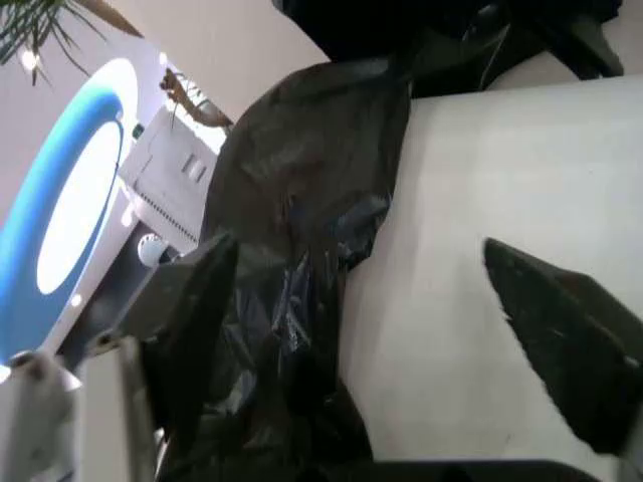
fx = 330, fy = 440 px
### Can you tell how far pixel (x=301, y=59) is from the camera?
From where the picture was taken, pixel (x=301, y=59) is about 0.520 m away.

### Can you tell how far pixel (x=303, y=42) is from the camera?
From where the picture was taken, pixel (x=303, y=42) is about 0.494 m away.

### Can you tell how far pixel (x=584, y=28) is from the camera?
From where the picture was taken, pixel (x=584, y=28) is about 0.251 m away.

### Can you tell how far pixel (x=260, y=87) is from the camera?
From where the picture was taken, pixel (x=260, y=87) is about 0.631 m away.

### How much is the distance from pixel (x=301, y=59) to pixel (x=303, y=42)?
The 3D distance between pixel (x=301, y=59) and pixel (x=303, y=42) comes to 0.028 m.

